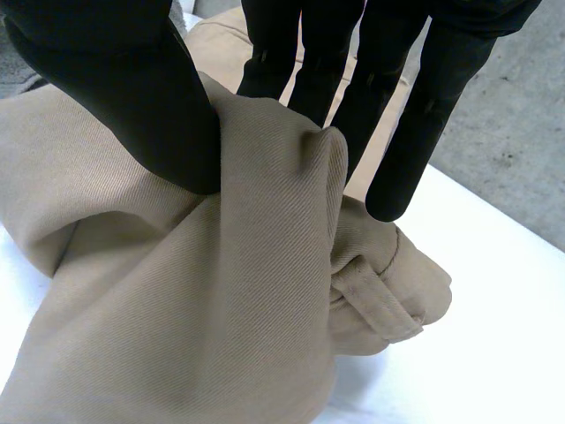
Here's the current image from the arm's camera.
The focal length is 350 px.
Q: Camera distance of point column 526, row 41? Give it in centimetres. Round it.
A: 49 cm.
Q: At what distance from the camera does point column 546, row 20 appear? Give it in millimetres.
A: 472 mm.
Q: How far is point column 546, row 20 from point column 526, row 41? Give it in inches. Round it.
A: 1 in.
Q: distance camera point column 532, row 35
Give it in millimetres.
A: 485 mm.
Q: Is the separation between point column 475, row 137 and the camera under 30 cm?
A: No.
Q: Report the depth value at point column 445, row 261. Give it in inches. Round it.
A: 17 in.
